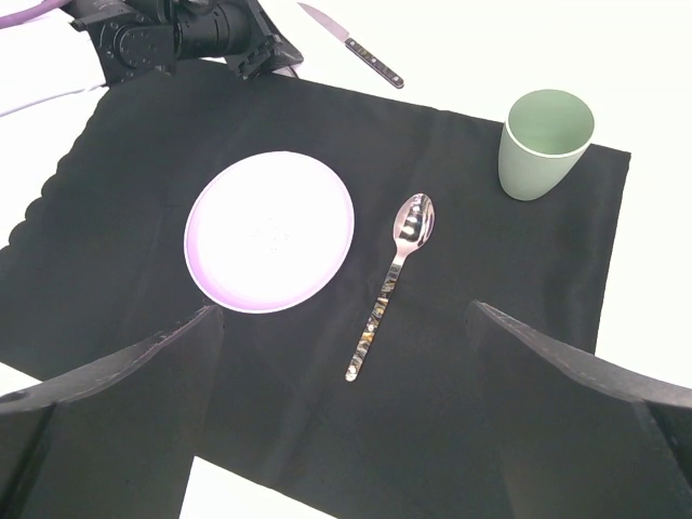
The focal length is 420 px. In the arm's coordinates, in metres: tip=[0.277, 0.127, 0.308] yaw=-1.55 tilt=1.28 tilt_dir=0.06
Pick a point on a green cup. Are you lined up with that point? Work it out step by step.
Green cup: at (548, 127)
Spot straight below the gripper: (390, 393)
Gap right in the picture ≈ 0.173 m
Gap up in the picture ≈ 0.245 m
Picture right, in the arm's axes = (cos(yaw), sin(yaw)) = (cos(-1.55), sin(-1.55)) = (0.021, -1.000)
Picture up, in the arm's axes = (-sin(yaw), cos(yaw)) = (1.000, 0.021)
Move = gap right × picture right + gap up × picture up = 0.173 × (0.021, -1.000) + 0.245 × (1.000, 0.021) = (0.249, -0.168) m
New position = tip + move = (0.277, 0.127) + (0.249, -0.168) = (0.526, -0.041) m
Length of the move = √(0.249² + (-0.168)²) = 0.300 m
Lined up (within 0.02 m)? 0.300 ≥ 0.02, so no
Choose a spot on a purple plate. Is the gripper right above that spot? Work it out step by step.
Purple plate: at (270, 227)
Spot straight below the gripper: (390, 393)
Gap right in the picture ≈ -0.131 m
Gap up in the picture ≈ 0.190 m
Picture right, in the arm's axes = (cos(yaw), sin(yaw)) = (cos(-1.55), sin(-1.55)) = (0.021, -1.000)
Picture up, in the arm's axes = (-sin(yaw), cos(yaw)) = (1.000, 0.021)
Move = gap right × picture right + gap up × picture up = -0.131 × (0.021, -1.000) + 0.190 × (1.000, 0.021) = (0.187, 0.135) m
New position = tip + move = (0.277, 0.127) + (0.187, 0.135) = (0.464, 0.262) m
Length of the move = √(0.187² + 0.135²) = 0.231 m
Lined up (within 0.02 m)? 0.231 ≥ 0.02, so no
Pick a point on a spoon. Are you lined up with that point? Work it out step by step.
Spoon: at (414, 221)
Spot straight below the gripper: (390, 393)
Gap right in the picture ≈ 0.035 m
Gap up in the picture ≈ 0.174 m
Picture right, in the arm's axes = (cos(yaw), sin(yaw)) = (cos(-1.55), sin(-1.55)) = (0.021, -1.000)
Picture up, in the arm's axes = (-sin(yaw), cos(yaw)) = (1.000, 0.021)
Move = gap right × picture right + gap up × picture up = 0.035 × (0.021, -1.000) + 0.174 × (1.000, 0.021) = (0.175, -0.031) m
New position = tip + move = (0.277, 0.127) + (0.175, -0.031) = (0.452, 0.096) m
Length of the move = √(0.175² + (-0.031)²) = 0.178 m
Lined up (within 0.02 m)? 0.178 ≥ 0.02, so no
